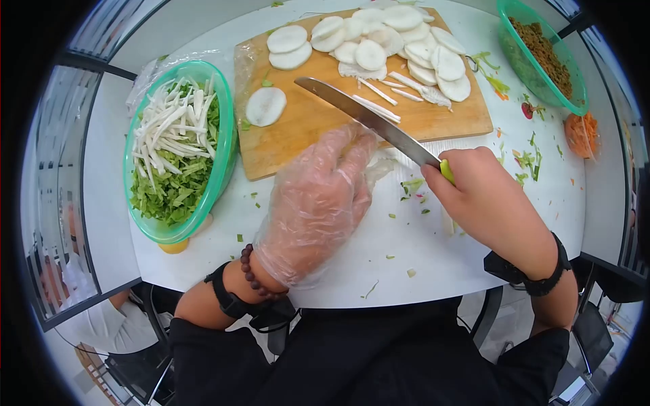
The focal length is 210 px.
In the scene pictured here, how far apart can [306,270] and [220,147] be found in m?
0.140

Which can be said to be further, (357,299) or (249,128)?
(357,299)

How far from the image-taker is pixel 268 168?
0.741 feet

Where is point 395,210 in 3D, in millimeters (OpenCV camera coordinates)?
(68, -5, 234)

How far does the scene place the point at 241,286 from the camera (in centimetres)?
20.2

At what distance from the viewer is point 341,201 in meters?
0.164

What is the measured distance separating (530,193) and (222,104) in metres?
0.413

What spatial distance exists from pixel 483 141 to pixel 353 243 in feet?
0.722

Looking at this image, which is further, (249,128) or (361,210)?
(249,128)

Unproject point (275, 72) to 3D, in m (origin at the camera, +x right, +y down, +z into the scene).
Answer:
(-0.076, -0.177, 0.208)

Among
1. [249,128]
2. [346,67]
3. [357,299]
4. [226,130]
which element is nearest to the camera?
[226,130]

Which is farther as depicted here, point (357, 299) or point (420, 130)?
point (357, 299)

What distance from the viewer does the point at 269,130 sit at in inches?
8.66

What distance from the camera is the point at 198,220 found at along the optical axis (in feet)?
0.588

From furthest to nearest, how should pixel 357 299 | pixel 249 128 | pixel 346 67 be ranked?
pixel 357 299
pixel 249 128
pixel 346 67

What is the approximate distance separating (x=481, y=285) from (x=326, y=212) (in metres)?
0.249

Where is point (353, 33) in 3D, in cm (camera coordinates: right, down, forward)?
(2.0, -21.3, 17.3)

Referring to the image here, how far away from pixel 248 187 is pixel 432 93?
0.252m

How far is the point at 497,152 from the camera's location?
20.9cm

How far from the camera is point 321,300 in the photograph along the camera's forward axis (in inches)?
10.17

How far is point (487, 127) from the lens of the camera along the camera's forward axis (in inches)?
7.53

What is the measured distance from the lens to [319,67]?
0.202 m

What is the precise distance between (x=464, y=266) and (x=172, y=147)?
1.229 feet
